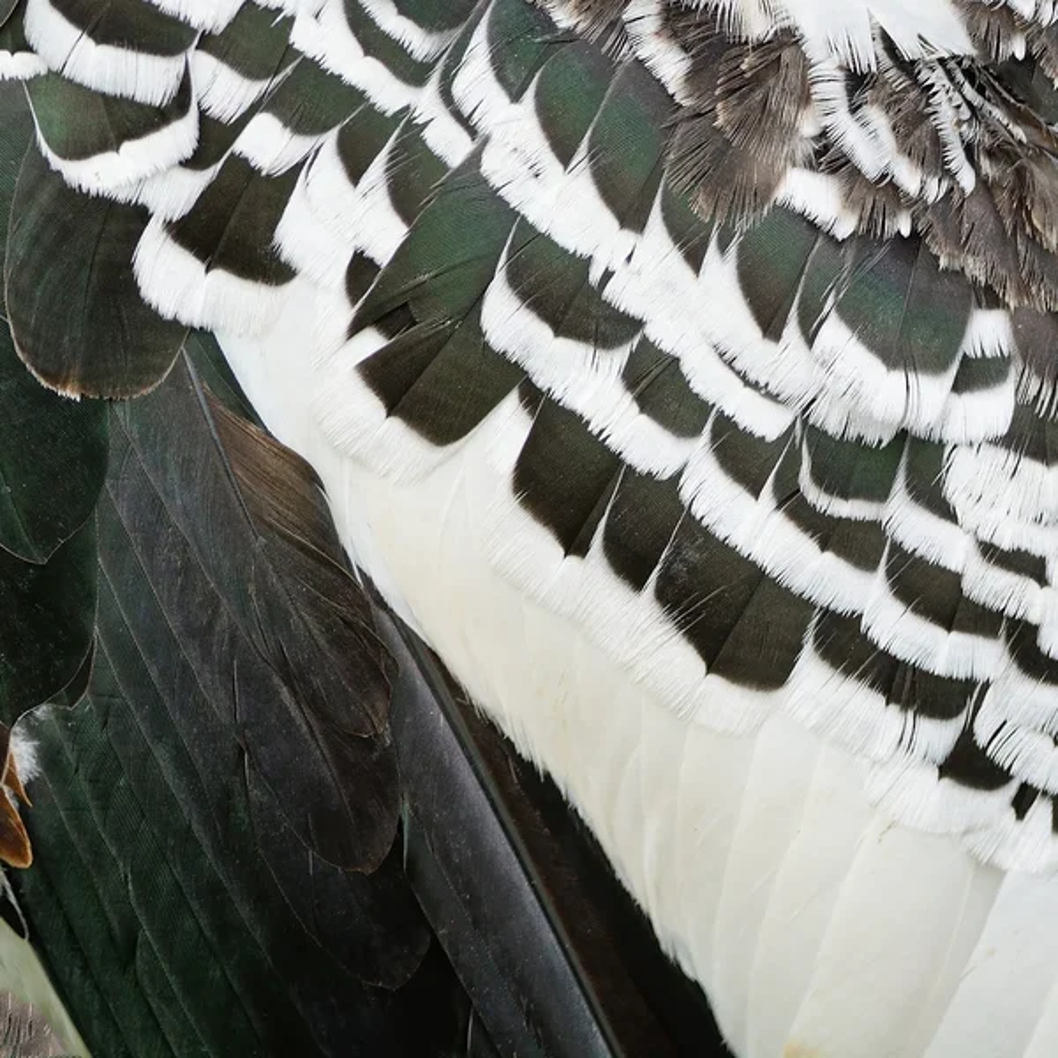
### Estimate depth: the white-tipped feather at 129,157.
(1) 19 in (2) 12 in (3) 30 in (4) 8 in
(2) 12 in

